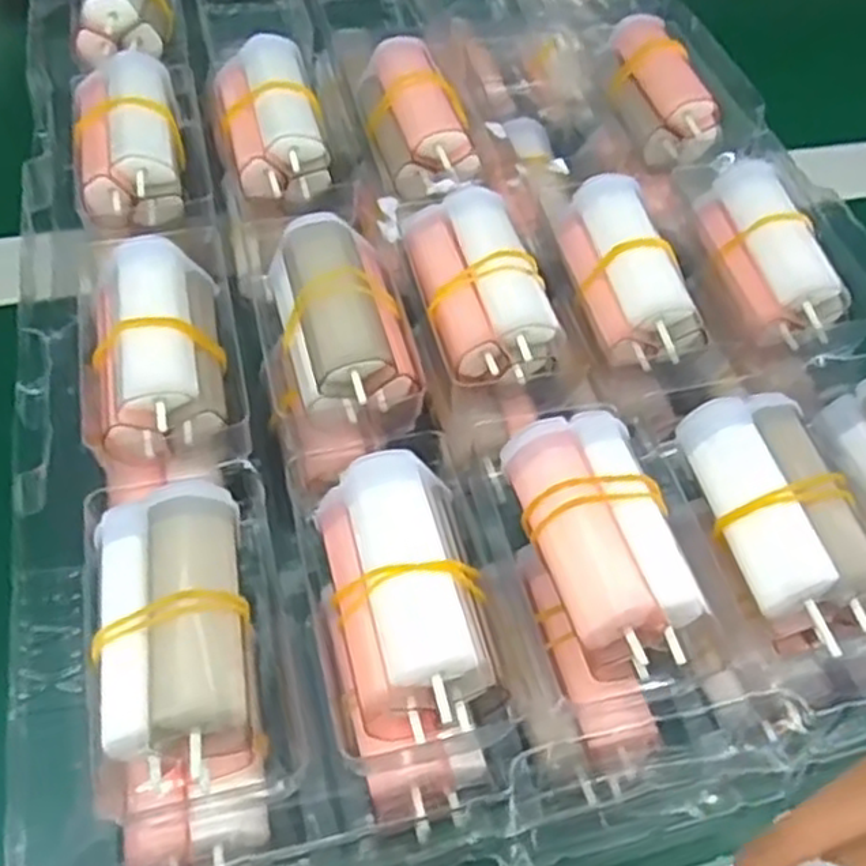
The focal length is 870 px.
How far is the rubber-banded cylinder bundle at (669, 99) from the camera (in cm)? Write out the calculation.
Edges: (618, 22), (696, 159)
Actual span ~ 6.3 cm
Span in pixels = sqrt((696 - 618)**2 + (159 - 22)**2) = 158 px
Depth = focal length * actual span / span in pixels = 870 * 6.3 / 158 = 34.7 cm
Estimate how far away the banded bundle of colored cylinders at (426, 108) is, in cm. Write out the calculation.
Edges: (387, 39), (438, 192)
Actual span ~ 6.3 cm
Span in pixels = sqrt((438 - 387)**2 + (192 - 39)**2) = 161 px
Depth = focal length * actual span / span in pixels = 870 * 6.3 / 161 = 34.0 cm
